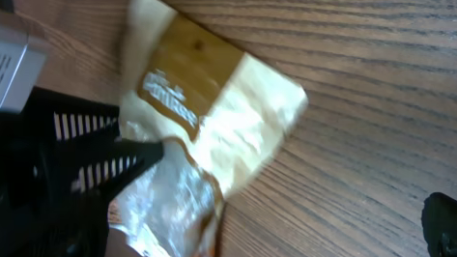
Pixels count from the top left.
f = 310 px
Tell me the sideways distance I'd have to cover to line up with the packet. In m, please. 0.043 m to the left, approximately.
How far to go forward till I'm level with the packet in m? Still 0.116 m.
